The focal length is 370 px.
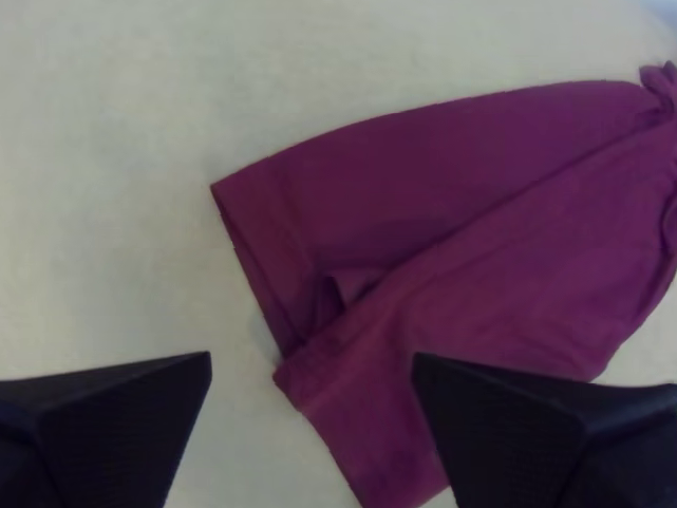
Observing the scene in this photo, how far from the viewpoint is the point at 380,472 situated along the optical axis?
0.597ft

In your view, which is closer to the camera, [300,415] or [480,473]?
[480,473]

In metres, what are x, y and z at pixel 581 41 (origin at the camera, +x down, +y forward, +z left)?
(-0.213, 0.257, -0.246)

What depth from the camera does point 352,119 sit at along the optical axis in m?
0.191

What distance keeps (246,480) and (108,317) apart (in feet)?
0.377

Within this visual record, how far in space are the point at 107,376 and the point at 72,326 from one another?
0.128m

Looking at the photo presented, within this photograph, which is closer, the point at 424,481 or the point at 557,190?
the point at 424,481

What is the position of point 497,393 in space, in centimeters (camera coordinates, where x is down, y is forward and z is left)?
(2.8, 6.6, -3.3)

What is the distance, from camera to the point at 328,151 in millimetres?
183

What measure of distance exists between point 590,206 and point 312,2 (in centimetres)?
23.7

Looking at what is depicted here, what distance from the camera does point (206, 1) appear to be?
17.4 centimetres

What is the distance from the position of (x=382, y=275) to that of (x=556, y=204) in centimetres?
13.6

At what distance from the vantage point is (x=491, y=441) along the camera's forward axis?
0.066 m

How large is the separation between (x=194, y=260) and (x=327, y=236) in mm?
67

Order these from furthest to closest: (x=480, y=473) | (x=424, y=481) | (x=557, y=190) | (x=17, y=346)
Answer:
(x=557, y=190) → (x=424, y=481) → (x=17, y=346) → (x=480, y=473)

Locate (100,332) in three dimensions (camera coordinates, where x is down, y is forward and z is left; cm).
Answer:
(3.9, 15.4, 12.0)

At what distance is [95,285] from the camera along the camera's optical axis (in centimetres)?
15.5

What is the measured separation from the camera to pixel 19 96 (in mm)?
143

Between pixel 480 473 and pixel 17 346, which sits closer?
pixel 480 473

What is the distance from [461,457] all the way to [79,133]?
22.1 cm

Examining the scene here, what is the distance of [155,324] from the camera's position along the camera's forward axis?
162mm

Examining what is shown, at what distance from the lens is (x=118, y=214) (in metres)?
0.159

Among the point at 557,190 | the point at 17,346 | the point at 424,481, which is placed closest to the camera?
the point at 17,346
